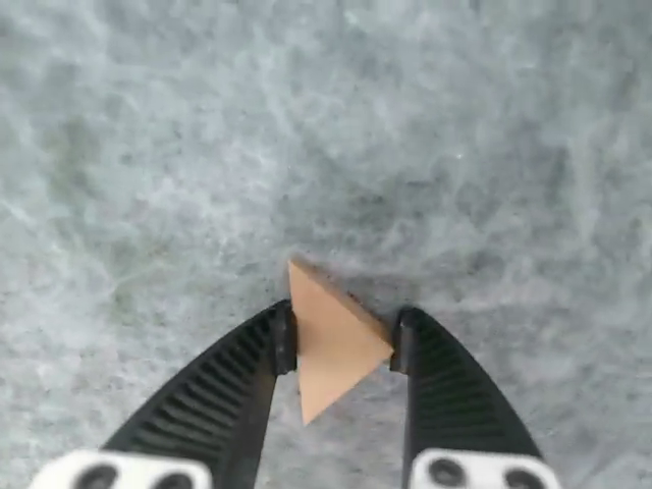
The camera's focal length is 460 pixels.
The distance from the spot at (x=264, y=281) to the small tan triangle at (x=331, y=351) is 0.025 metres.
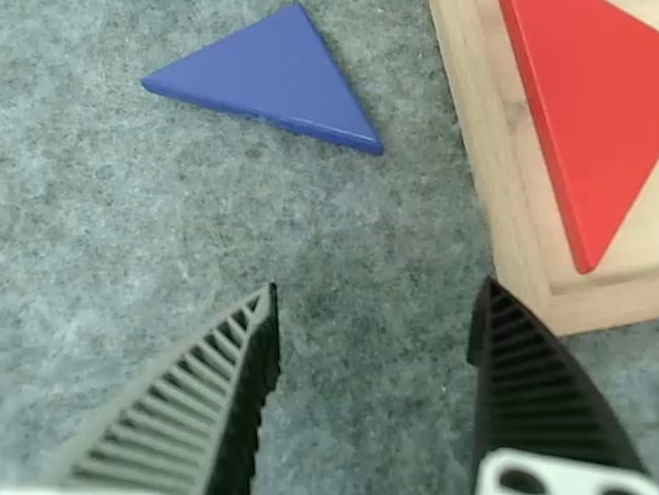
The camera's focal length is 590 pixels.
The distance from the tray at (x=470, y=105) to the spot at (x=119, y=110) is 0.076 metres.
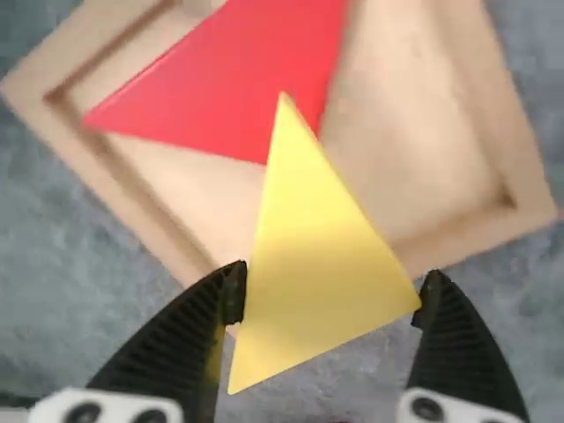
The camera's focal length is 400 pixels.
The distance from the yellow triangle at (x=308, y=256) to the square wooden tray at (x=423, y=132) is 0.055 metres.
